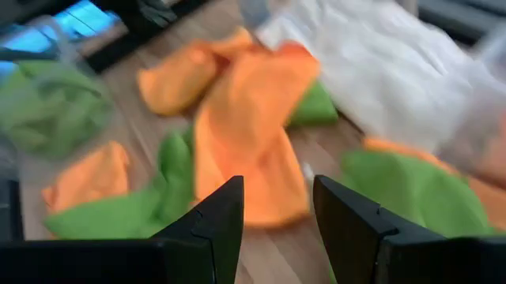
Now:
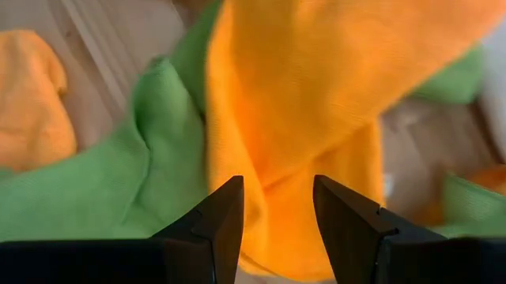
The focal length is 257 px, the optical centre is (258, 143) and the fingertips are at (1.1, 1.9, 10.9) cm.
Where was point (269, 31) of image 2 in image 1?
[222, 107]
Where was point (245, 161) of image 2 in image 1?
[218, 174]
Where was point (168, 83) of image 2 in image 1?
[177, 144]
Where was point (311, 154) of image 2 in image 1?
[252, 159]
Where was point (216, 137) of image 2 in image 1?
[200, 164]
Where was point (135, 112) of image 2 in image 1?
[161, 164]
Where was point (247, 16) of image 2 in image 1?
[213, 105]
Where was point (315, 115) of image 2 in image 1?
[248, 136]
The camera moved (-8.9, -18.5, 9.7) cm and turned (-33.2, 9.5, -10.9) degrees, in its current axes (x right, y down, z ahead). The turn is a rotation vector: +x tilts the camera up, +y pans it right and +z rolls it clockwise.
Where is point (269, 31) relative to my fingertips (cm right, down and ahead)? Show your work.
Same point in image 1: (222, 107)
Lens distortion: small
Without the rotation = (222, 107) rotated by (33.2, -9.5, 10.9) degrees = (185, -103)
Disparity in y = -103 - 31 = -134 px
Pixels from centre = -103 - 143 = -246 px
Depth = (focal length * move down - pixels from centre * move ahead) / disparity = (257 * (-18.5) - (-246) * 9.7) / (-134) = (-4754.5 - (-2386.2)) / (-134) = -2368.3 / (-134) = 17.7 cm
Right of the camera = (x - centre x) * depth / focal length = (269 - 258) * 17.7 / 257 = 0.8 cm
Down from the camera = (y - centre y) * depth / focal length = (31 - 143) * 17.7 / 257 = -7.7 cm
Offset = (right, down, depth) - fingertips = (0.8, -7.7, 17.7) - (1.1, 1.9, 10.9) = (-0.3, -9.6, 6.8) cm
Would the fingertips close on that exact spot? no
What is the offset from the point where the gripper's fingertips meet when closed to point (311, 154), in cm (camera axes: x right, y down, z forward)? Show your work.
Same point in image 1: (252, 159)
Lens distortion: small
Without the rotation = (252, 159) rotated by (33.2, -9.5, 10.9) degrees = (216, -10)
Disparity in y = -10 - 154 = -164 px
Pixels from centre = -10 - 143 = -153 px
Depth = (focal length * move down - pixels from centre * move ahead) / disparity = (257 * (-18.5) - (-153) * 9.7) / (-164) = (-4754.5 - (-1484.1)) / (-164) = -3270.4 / (-164) = 19.9 cm
Right of the camera = (x - centre x) * depth / focal length = (311 - 258) * 19.9 / 257 = 4.1 cm
Down from the camera = (y - centre y) * depth / focal length = (154 - 143) * 19.9 / 257 = 0.9 cm
Offset = (right, down, depth) - fingertips = (4.1, 0.9, 19.9) - (1.1, 1.9, 10.9) = (3.0, -1.0, 9.0) cm
Would the fingertips close on that exact spot? no
